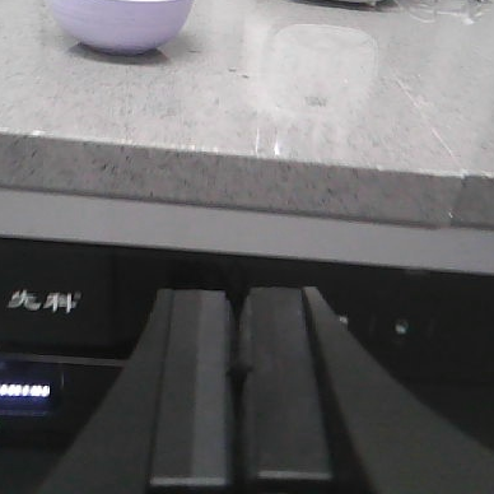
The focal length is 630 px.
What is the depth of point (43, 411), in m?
0.529
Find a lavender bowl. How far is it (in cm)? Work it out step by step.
Location: (119, 9)
Opposite edges: (46, 3), (187, 14)
Span in the image = √((187 - 46)² + (14 - 3)²) = 141 px
Physical span ≈ 11.7 cm
Distance = focal length · physical span / span in the image = 630 · 11.7 / 141 = 52.3 cm
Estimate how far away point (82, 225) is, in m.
0.449
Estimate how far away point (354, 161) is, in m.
0.425
